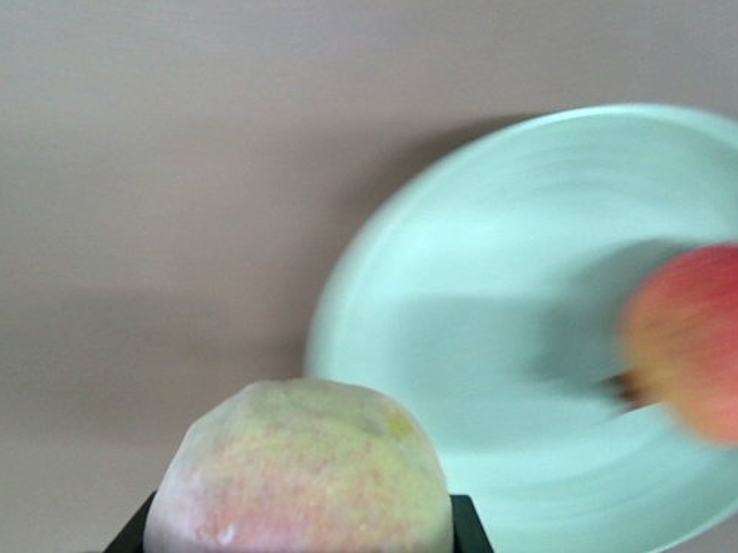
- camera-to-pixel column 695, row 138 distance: 22.8 cm
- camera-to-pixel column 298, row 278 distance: 25.5 cm
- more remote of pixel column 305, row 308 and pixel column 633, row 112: pixel column 305, row 308
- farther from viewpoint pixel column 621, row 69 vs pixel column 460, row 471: pixel column 460, row 471
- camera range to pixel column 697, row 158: 23.3 cm
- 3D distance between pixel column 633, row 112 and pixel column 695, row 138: 3.1 cm
